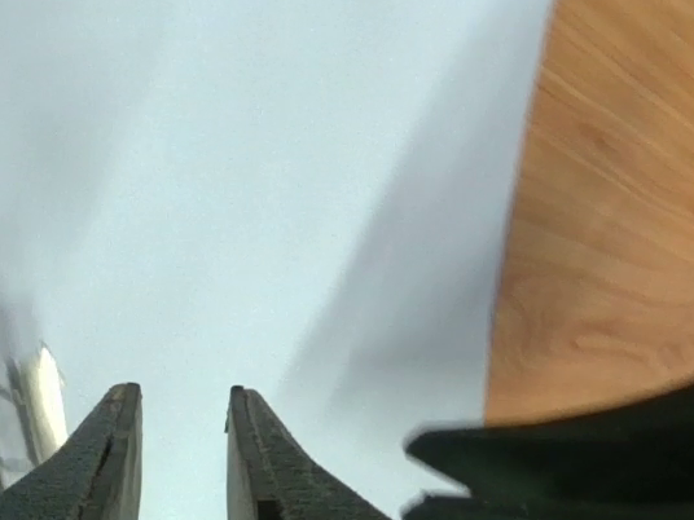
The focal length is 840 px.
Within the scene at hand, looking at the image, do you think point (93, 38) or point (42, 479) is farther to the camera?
point (93, 38)

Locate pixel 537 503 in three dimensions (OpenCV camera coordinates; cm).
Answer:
(5.8, 7.6, 27.2)

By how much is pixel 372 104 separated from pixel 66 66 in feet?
0.348

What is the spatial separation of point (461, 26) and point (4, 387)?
180 mm

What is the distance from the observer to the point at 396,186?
0.296 metres

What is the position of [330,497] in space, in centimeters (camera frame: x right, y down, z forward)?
(-0.2, 2.7, 9.5)

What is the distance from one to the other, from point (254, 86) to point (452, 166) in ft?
0.334

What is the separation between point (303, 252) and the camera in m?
0.277

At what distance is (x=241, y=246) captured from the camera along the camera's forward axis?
0.838 feet

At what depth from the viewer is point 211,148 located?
0.759 ft

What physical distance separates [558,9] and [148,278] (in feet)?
0.579

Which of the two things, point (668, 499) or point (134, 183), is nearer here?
point (134, 183)

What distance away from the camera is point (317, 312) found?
29.5cm

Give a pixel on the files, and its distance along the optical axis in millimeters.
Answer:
(223,102), 228 millimeters

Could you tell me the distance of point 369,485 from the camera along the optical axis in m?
0.374

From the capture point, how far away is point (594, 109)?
36.2cm

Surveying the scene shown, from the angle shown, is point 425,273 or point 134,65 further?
point 425,273

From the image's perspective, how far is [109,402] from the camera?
12.9 centimetres
